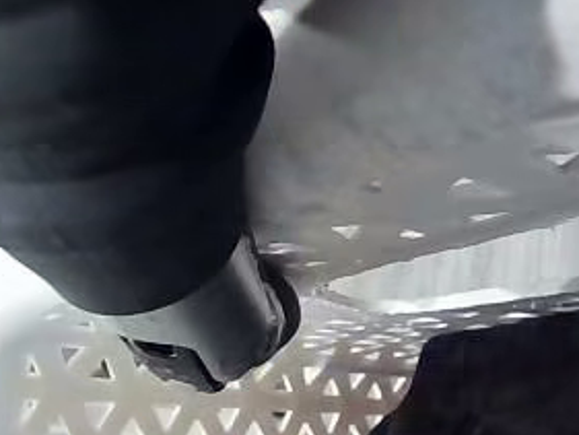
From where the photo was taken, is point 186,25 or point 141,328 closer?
point 186,25

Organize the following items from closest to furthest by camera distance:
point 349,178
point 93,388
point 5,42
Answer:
point 5,42 → point 349,178 → point 93,388

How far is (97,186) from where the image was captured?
6.3 cm

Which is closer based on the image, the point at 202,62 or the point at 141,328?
the point at 202,62

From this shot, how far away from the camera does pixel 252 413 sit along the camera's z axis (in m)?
0.20

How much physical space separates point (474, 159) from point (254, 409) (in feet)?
0.47

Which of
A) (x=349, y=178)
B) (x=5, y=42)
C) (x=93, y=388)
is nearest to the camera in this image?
(x=5, y=42)

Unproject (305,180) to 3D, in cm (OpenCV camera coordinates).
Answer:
(0.2, -0.5, 8.7)

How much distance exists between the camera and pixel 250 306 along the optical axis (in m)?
0.09

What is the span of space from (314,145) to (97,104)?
0.111 ft

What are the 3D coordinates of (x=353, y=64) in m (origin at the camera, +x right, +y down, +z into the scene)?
(0.007, -0.017, 0.073)

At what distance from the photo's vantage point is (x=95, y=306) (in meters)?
0.08

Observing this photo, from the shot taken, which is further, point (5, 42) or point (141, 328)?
point (141, 328)

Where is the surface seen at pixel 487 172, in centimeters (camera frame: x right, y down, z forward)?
(2.7, -0.6, 8.3)

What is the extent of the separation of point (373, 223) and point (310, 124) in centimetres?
2.2

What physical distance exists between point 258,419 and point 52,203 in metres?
0.15

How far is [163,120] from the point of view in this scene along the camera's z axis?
0.06m

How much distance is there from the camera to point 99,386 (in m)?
0.17

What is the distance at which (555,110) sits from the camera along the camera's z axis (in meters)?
0.07

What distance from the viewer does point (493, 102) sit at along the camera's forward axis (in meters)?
0.07

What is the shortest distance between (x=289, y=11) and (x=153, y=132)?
0.079 ft

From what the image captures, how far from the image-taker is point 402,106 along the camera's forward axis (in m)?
0.07

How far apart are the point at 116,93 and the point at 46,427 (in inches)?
5.15
